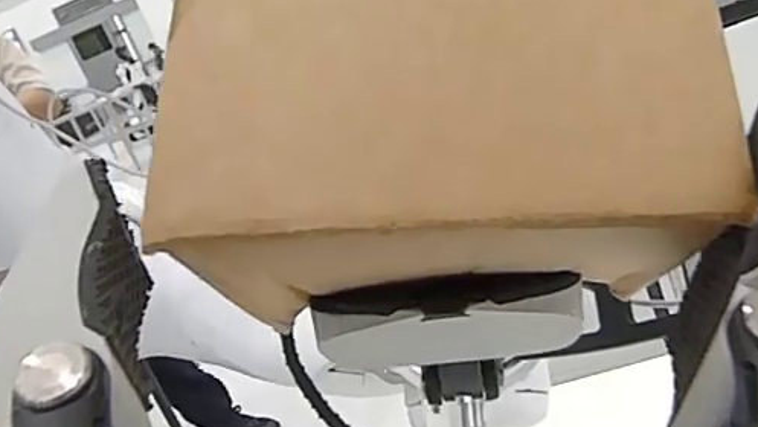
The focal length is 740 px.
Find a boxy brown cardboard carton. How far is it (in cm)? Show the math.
Position in the image: (450, 41)
Edge pixels: (163, 71), (721, 27)
Size in the image = sqrt((721 - 163)^2 + (71 - 27)^2) = 560 px
Real size: about 7.6 cm
Depth = focal length * real size / size in the image = 740 * 7.6 / 560 = 10.0 cm
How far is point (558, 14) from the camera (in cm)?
10.0
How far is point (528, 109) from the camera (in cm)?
9.6
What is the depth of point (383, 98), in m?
0.096
